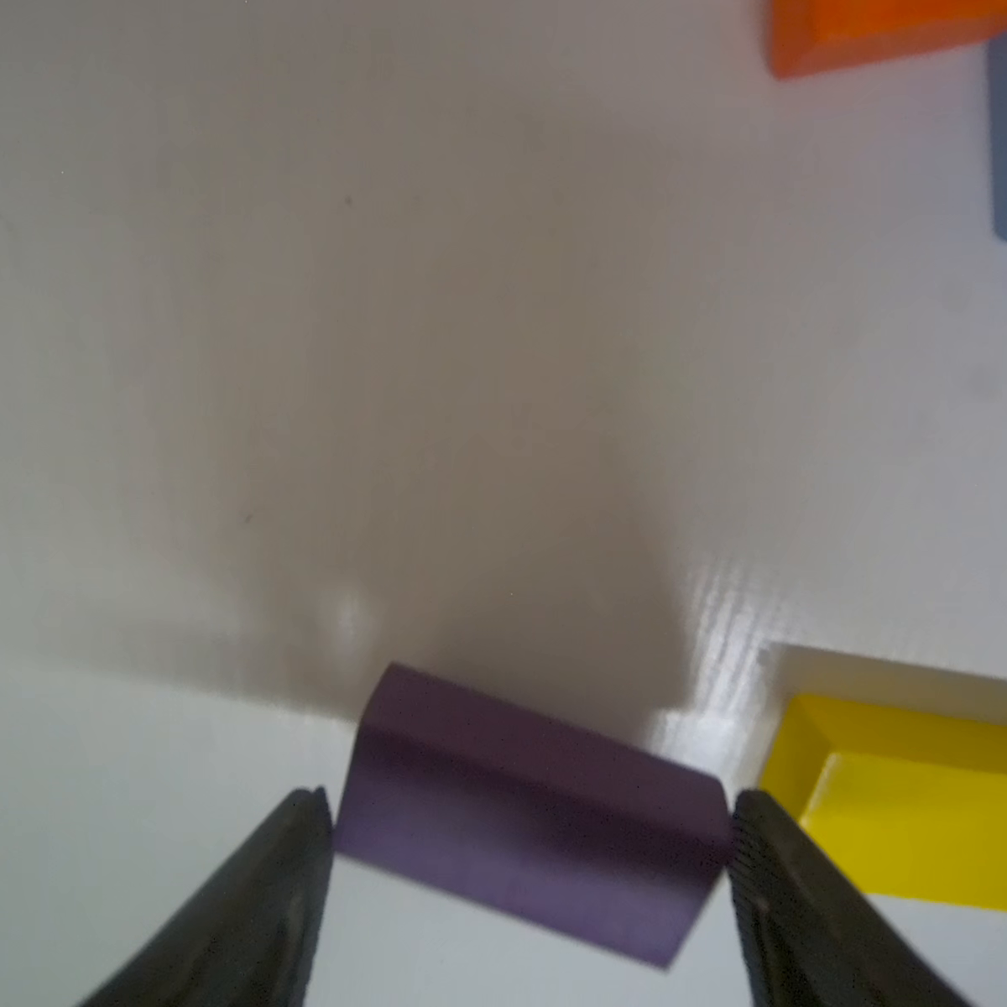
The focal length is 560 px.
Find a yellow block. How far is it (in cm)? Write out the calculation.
Pixel: (965, 812)
Endpoints: (934, 900), (963, 720)
Span in pixels = sqrt((963 - 934)**2 + (900 - 720)**2) = 182 px
Physical span ~ 3.3 cm
Distance from the camera = focal length * physical span / span in pixels = 560 * 3.3 / 182 = 10.2 cm
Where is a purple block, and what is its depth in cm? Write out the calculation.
Pixel: (501, 806)
Endpoints: (353, 753), (715, 881)
Span in pixels = sqrt((715 - 353)**2 + (881 - 753)**2) = 384 px
Physical span ~ 5.9 cm
Distance from the camera = focal length * physical span / span in pixels = 560 * 5.9 / 384 = 8.6 cm
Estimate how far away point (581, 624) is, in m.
0.104
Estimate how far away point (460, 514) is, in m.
0.097
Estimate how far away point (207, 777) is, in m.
0.116
